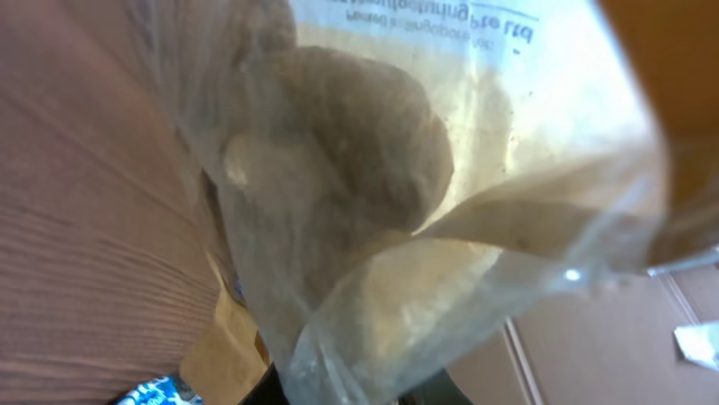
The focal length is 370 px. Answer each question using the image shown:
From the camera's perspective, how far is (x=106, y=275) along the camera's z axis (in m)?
0.34

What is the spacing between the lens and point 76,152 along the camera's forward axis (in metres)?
0.35

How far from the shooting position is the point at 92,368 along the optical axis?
30.1 cm

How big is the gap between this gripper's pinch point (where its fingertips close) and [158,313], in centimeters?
37.4

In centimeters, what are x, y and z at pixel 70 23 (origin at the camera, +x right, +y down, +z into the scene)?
(-31.5, -19.5, 39.7)

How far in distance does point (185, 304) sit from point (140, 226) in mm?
107

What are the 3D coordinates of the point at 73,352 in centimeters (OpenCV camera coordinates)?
(-22.8, 12.2, 29.1)

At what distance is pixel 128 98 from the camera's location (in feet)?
1.49

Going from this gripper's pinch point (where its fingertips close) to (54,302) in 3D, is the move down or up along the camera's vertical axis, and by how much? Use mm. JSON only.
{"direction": "down", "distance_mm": 46}

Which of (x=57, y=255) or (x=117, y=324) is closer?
(x=57, y=255)

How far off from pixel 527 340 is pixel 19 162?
0.79 metres

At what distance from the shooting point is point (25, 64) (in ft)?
1.08

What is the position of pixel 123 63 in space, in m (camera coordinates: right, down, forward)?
(-0.298, -0.175, 0.461)

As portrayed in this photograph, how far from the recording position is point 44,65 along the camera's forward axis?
13.70 inches

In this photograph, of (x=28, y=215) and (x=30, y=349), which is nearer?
(x=30, y=349)

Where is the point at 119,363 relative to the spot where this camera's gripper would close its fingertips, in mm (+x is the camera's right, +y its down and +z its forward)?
(-213, 112, 231)

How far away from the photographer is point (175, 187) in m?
0.49

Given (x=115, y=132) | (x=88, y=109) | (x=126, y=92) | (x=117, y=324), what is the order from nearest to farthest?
(x=117, y=324) < (x=88, y=109) < (x=115, y=132) < (x=126, y=92)

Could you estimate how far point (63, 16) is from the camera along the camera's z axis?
0.39m

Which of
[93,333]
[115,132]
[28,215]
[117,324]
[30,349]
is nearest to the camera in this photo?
[30,349]

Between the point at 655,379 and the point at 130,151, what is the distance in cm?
87.2

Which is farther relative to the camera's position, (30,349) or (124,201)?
(124,201)

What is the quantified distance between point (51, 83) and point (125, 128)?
88 millimetres

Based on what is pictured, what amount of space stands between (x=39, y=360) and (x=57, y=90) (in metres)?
0.25

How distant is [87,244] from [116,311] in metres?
0.07

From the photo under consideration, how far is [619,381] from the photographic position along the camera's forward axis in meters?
0.62
